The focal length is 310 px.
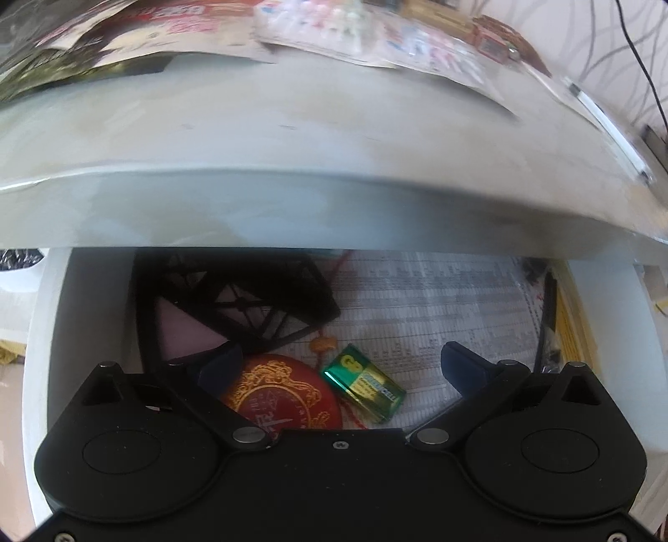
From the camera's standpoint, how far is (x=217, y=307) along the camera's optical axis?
0.536 feet

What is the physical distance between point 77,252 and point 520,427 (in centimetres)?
15.6

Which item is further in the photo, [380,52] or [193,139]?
[380,52]

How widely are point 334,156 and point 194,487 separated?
73 millimetres

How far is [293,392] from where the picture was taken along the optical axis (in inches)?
5.80

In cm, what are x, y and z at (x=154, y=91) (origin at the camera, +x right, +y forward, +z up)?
(-5.2, 6.7, 5.1)

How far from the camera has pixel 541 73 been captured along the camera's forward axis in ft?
0.714

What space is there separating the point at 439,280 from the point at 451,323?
32 mm

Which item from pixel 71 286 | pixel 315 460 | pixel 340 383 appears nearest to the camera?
pixel 315 460

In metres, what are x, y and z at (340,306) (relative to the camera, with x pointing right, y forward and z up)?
(0.001, 0.188, -0.019)

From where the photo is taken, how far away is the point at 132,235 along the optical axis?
0.068m

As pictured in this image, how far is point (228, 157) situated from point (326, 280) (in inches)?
5.32

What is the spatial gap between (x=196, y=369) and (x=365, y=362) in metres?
0.093

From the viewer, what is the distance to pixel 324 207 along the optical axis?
0.238 ft

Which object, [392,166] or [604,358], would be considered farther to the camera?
[604,358]

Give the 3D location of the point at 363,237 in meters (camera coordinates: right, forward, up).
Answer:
(0.006, 0.085, 0.010)

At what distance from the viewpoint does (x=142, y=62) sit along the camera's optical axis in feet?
0.220

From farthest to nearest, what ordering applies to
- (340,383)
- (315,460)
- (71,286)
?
(340,383) > (71,286) > (315,460)

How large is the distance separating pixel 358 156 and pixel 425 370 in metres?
0.151

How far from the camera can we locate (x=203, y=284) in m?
0.167

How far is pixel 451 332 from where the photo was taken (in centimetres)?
20.0

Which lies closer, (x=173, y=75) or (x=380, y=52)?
(x=173, y=75)

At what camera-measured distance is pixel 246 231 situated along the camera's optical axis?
75mm
